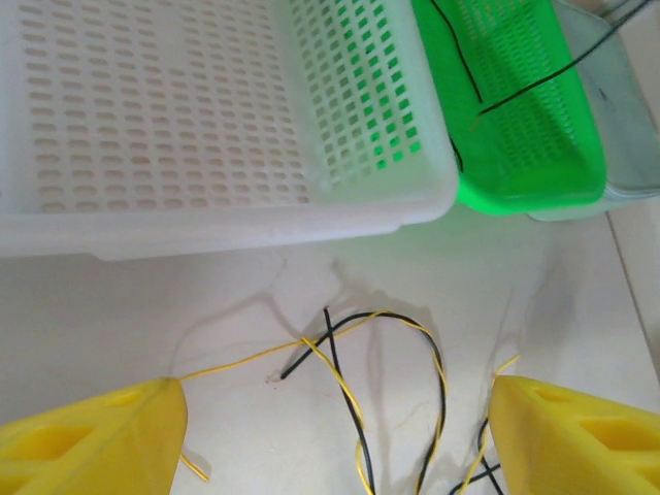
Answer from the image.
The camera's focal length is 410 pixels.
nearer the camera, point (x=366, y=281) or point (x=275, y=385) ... Point (x=275, y=385)
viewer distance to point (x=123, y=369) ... 220 mm
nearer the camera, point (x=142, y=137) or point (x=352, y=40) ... Point (x=142, y=137)
